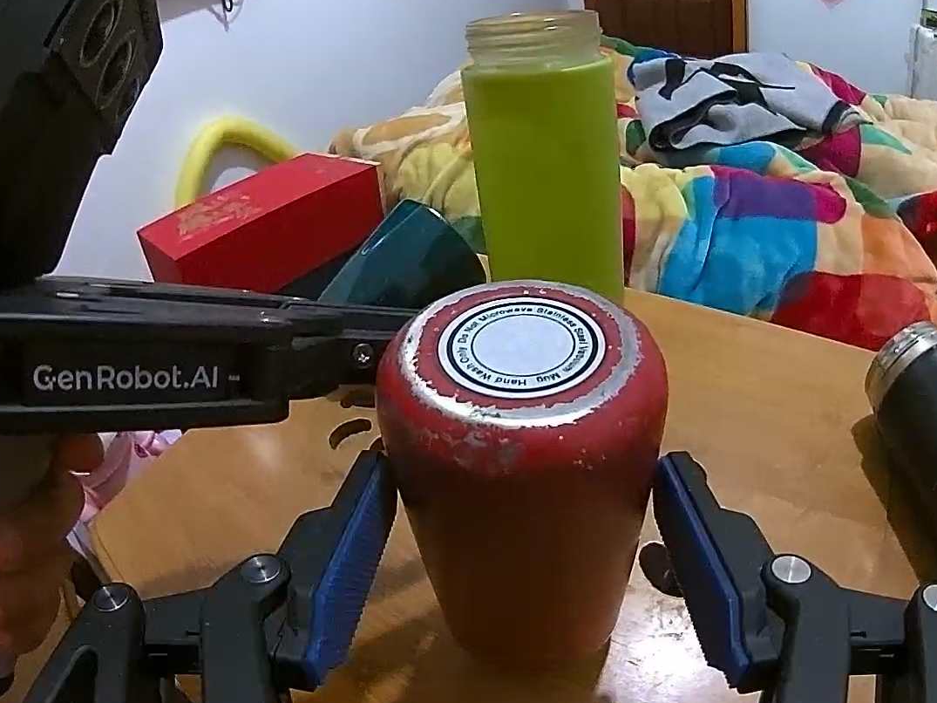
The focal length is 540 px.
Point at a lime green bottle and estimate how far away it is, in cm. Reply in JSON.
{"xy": [537, 80], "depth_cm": 17.9}
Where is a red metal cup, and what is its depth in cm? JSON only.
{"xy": [518, 399], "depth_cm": 9.3}
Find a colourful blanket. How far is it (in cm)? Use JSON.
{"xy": [876, 226], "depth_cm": 44.6}
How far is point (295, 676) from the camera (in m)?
0.06
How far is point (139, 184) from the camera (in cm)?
103.1
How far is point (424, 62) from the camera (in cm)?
178.5
